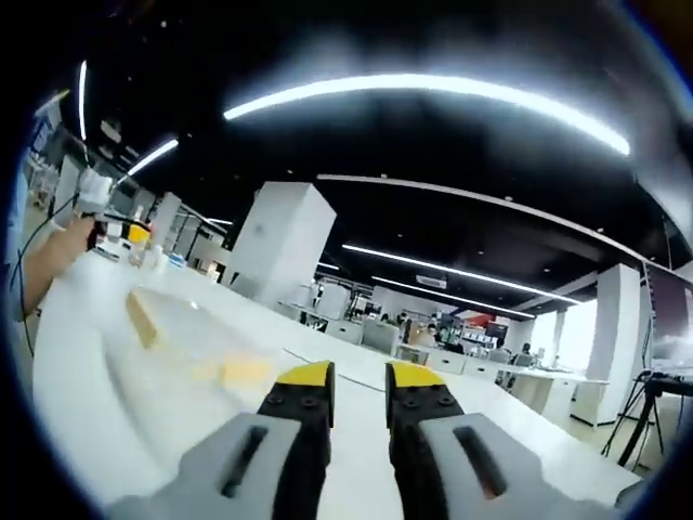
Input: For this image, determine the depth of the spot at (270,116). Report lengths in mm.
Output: 2221 mm
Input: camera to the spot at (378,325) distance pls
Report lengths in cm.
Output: 218 cm
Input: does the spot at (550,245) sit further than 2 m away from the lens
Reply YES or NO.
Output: YES
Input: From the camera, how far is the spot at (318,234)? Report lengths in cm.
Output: 374 cm
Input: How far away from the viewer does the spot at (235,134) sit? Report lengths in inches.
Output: 103 in
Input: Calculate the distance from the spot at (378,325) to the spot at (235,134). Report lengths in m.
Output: 3.26 m
